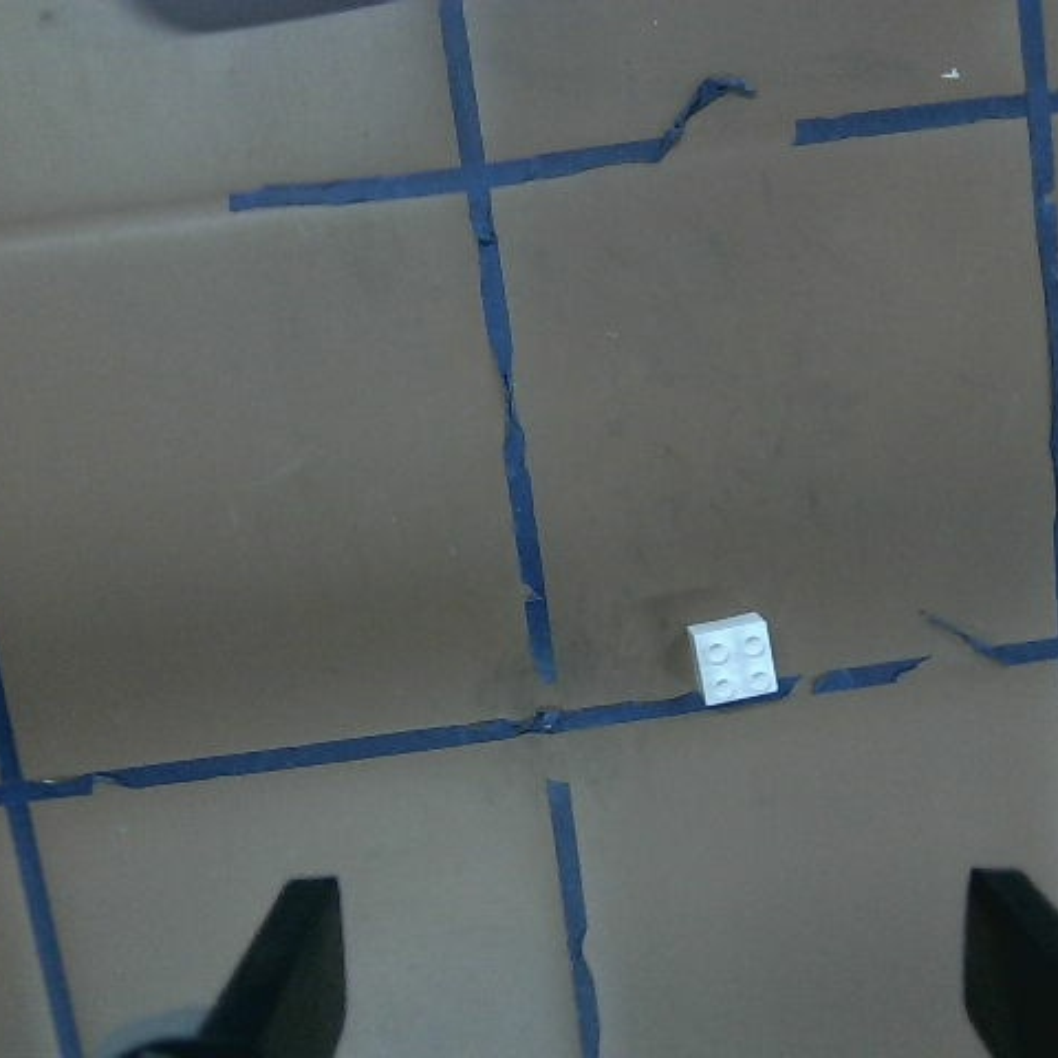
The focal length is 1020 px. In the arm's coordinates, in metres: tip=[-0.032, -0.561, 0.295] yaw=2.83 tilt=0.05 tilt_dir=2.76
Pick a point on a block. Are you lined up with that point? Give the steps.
Block: at (732, 651)
Where the gripper would land: (570, 597)
Gap right in the image ≈ 0.069 m
Gap up in the image ≈ -0.021 m
Image right, in the arm's axes = (cos(yaw), sin(yaw)) = (cos(2.83), sin(2.83)) = (-0.952, 0.307)
Image up, in the arm's axes = (-sin(yaw), cos(yaw)) = (-0.307, -0.952)
Move = gap right × image right + gap up × image up = 0.069 × (-0.952, 0.307) + (-0.021) × (-0.307, -0.952) = (-0.059, 0.041) m
Target = tip + move = (-0.032, -0.561) + (-0.059, 0.041) = (-0.091, -0.520) m
Distance to move = √((-0.059)² + 0.041²) = 0.072 m
Lined up (within 0.02 m)? 0.072 ≥ 0.02, so no
